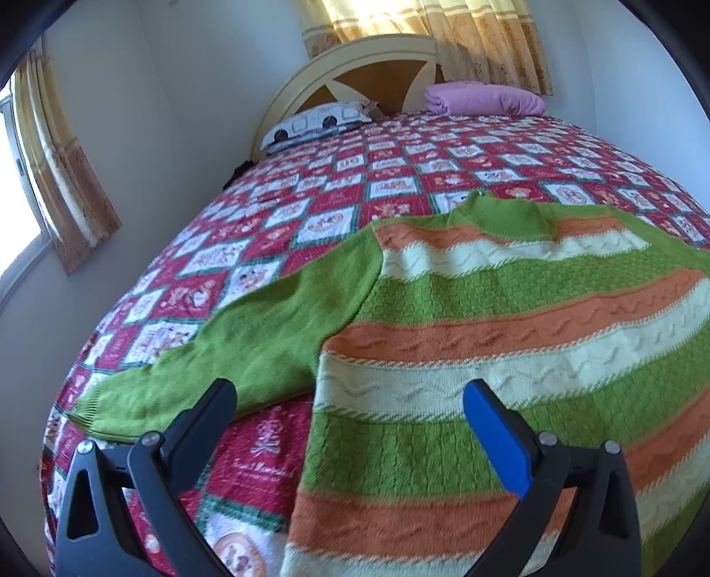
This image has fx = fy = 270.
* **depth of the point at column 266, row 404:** 7 in.
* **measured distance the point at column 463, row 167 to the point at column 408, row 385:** 17 in.
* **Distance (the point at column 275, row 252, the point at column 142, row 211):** 54 in.
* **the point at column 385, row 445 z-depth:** 5 in.
